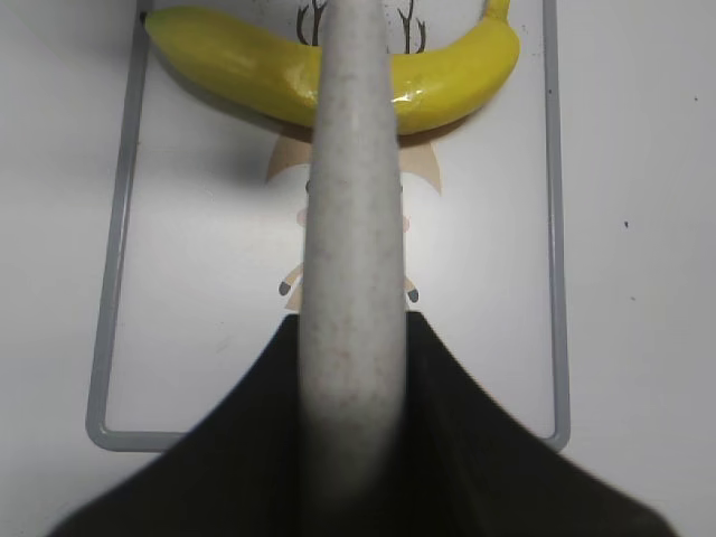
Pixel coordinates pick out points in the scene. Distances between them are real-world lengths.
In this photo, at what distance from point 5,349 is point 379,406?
0.236 meters

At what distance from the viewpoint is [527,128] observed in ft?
0.952

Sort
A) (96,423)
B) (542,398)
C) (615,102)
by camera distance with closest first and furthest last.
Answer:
(96,423)
(542,398)
(615,102)

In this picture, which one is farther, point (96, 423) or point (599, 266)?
point (599, 266)

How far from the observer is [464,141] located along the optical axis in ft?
0.935

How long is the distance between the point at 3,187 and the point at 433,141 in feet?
0.690

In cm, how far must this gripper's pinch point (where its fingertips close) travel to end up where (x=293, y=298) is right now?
14.6

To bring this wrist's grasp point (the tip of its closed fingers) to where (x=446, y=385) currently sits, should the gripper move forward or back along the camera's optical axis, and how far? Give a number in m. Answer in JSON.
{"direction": "back", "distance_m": 0.032}

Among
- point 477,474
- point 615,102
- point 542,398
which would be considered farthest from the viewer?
point 615,102

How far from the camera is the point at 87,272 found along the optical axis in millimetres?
261

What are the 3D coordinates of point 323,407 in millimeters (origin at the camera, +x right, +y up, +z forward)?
(-6, -25, 86)

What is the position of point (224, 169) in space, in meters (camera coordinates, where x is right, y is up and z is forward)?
(-0.067, 0.039, 0.271)

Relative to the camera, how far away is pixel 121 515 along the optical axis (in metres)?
0.058

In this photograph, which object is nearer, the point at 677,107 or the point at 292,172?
the point at 292,172

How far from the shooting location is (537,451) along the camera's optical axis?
0.072 m

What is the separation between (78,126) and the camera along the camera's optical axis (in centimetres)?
27.1

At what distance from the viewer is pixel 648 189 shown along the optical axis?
295 mm

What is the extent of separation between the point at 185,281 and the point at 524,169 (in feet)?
0.588

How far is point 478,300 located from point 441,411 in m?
0.196

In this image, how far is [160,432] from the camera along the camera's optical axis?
24.8 cm

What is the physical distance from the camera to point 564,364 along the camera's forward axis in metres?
0.271

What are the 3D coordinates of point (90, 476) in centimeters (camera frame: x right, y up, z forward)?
(-12.1, -10.2, 24.8)

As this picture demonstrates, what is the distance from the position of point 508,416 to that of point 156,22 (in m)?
0.243

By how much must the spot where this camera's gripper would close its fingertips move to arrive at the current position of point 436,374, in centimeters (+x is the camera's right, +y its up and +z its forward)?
(1.4, 0.4, -2.9)

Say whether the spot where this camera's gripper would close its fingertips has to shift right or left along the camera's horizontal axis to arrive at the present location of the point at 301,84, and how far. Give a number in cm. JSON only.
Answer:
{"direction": "left", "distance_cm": 2.6}

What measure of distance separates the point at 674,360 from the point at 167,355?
25.0cm

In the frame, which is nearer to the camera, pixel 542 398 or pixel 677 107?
pixel 542 398
